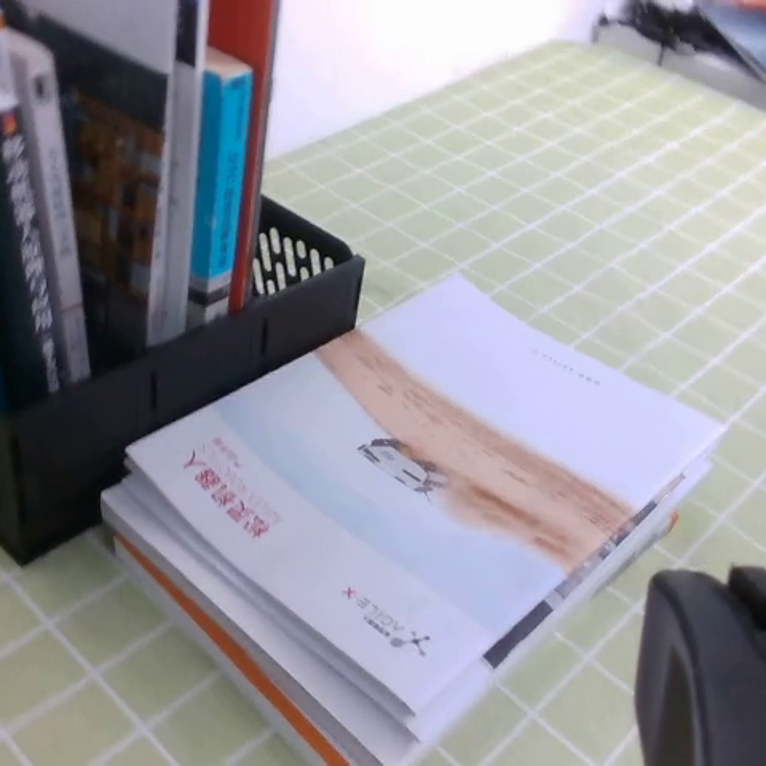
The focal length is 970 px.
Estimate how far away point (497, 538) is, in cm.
48.7
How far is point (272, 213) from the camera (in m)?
0.623
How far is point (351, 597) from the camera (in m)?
0.451
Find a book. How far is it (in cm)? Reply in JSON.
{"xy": [229, 78], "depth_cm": 43.1}
